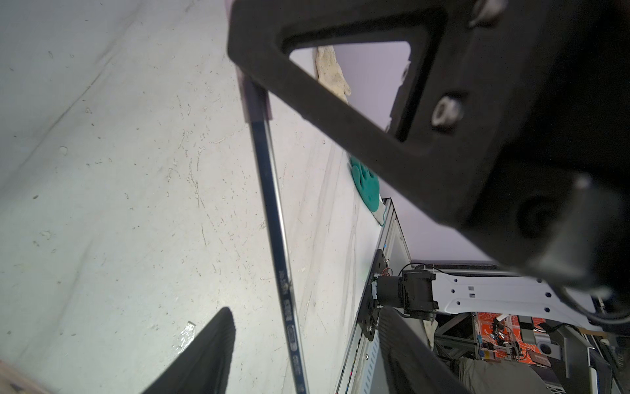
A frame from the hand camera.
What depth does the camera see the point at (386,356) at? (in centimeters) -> 8.8
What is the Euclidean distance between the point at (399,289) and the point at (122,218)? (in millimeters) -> 484
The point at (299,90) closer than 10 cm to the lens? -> yes
